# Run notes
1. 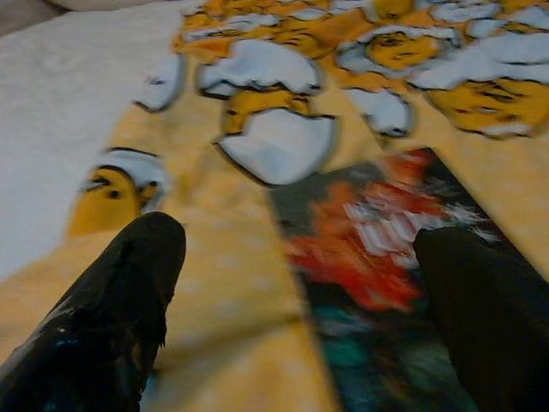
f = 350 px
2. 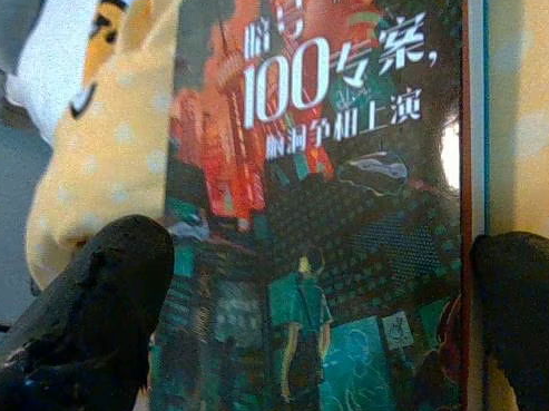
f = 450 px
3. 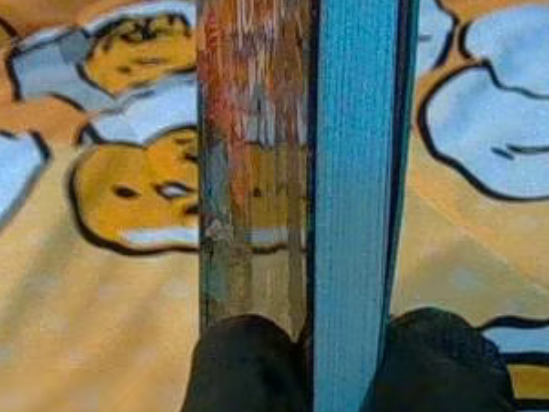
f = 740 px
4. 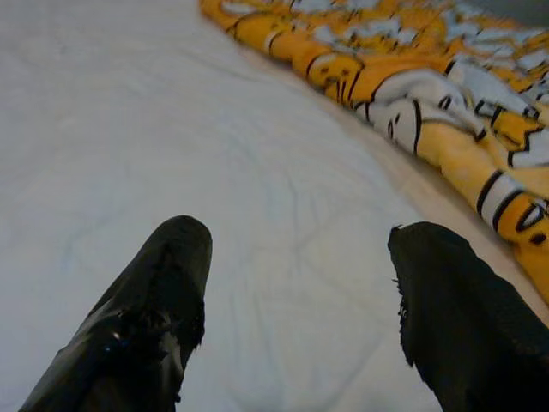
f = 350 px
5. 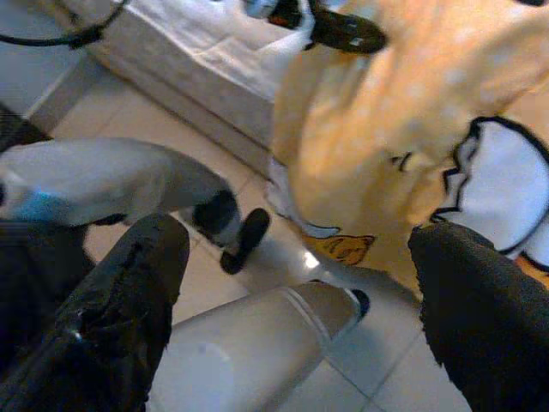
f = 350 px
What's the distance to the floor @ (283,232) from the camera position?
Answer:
The floor @ (283,232) sits about 87.4 cm away.
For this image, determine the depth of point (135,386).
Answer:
The camera is 6.4 cm from point (135,386).
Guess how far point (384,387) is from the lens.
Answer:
Somewhere near 71.6 cm.
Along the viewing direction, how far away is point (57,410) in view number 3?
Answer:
The depth is 25.4 cm.
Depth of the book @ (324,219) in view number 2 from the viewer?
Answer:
That's 12.5 cm.
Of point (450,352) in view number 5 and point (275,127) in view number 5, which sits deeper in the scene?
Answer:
I'd go with point (275,127) in view number 5.
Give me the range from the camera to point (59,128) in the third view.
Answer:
About 44.0 cm.
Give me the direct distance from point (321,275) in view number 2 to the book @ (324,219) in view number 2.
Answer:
Estimated: 1.6 cm.
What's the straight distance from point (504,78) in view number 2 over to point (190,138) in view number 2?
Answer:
It comes to 11.7 cm.
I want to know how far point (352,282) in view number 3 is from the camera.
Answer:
Roughly 7.3 cm from the viewpoint.
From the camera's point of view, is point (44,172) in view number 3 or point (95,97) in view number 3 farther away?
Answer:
Point (95,97) in view number 3 is further.
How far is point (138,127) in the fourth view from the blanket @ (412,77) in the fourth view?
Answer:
It comes to 33.4 cm.
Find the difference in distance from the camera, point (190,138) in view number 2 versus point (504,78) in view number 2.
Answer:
Estimated 7.7 cm.
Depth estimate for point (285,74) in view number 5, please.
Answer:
39.3 cm, roughly.
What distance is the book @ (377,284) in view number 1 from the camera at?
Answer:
Approximately 22.1 cm.
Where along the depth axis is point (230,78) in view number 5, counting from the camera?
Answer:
I'd estimate 49.1 cm.
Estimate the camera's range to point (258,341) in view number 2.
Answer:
That's 14.4 cm.
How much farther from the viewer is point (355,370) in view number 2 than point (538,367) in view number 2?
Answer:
Point (355,370) in view number 2 is farther by 3.8 cm.
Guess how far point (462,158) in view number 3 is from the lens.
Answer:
Around 37.7 cm.
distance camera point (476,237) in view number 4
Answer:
Approximately 32.4 cm.
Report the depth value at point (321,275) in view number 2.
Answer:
It's roughly 12.7 cm from the lens.
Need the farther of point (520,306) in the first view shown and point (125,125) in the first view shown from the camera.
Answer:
It's point (125,125) in the first view shown.
